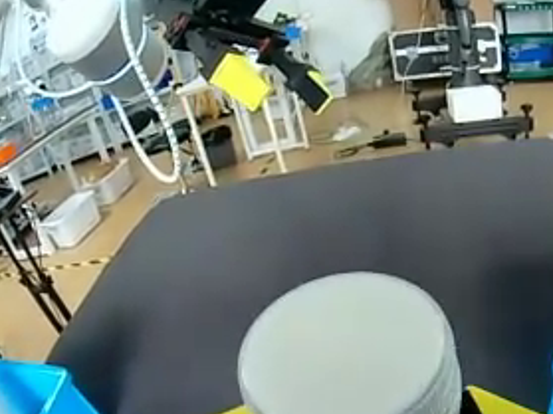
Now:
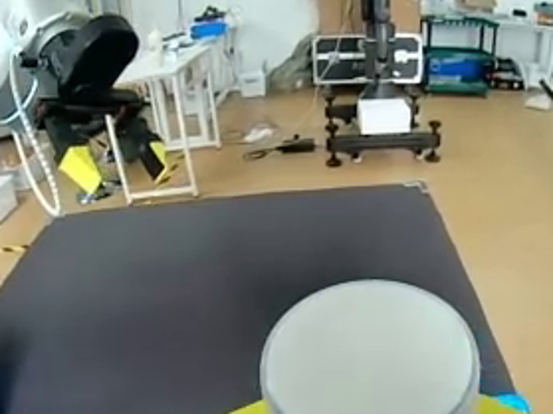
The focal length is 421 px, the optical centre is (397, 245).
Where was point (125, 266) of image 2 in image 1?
[259, 233]
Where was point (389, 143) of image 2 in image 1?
[483, 130]
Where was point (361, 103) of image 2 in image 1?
[450, 93]
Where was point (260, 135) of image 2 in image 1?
[349, 133]
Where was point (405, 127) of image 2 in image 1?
[497, 113]
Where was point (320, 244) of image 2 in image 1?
[485, 194]
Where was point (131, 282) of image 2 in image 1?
[270, 247]
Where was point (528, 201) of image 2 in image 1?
out of view
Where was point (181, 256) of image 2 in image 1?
[326, 217]
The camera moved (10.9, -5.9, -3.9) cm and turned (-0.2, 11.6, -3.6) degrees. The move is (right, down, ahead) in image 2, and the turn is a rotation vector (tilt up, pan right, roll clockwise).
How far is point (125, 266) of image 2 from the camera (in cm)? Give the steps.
In image 1: (259, 233)
Lens distortion: too large to triangulate
Depth ≈ 48.5 cm
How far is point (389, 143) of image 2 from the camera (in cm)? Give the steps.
In image 1: (483, 130)
Lens distortion: too large to triangulate
Depth ≈ 241.5 cm
